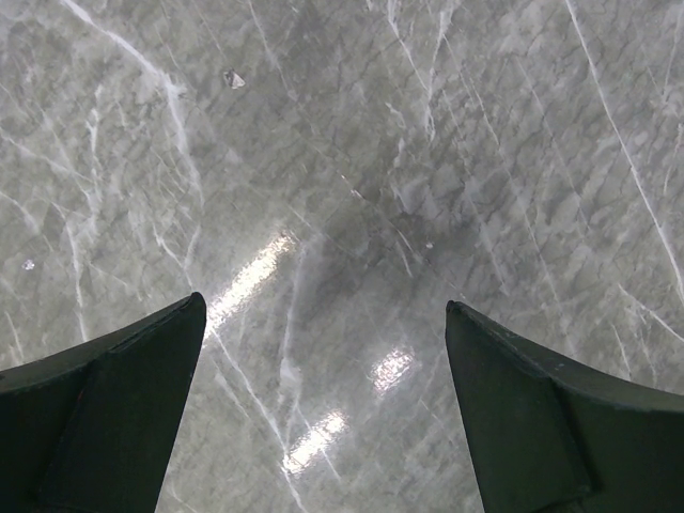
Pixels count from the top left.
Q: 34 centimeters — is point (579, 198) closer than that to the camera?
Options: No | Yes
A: Yes
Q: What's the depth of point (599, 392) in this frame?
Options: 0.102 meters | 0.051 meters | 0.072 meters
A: 0.072 meters
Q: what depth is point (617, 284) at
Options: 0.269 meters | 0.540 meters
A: 0.269 meters
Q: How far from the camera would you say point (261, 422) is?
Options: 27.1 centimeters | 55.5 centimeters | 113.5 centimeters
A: 27.1 centimeters
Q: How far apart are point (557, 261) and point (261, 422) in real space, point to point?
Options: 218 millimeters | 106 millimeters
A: 218 millimeters
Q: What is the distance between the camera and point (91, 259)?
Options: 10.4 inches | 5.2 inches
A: 10.4 inches
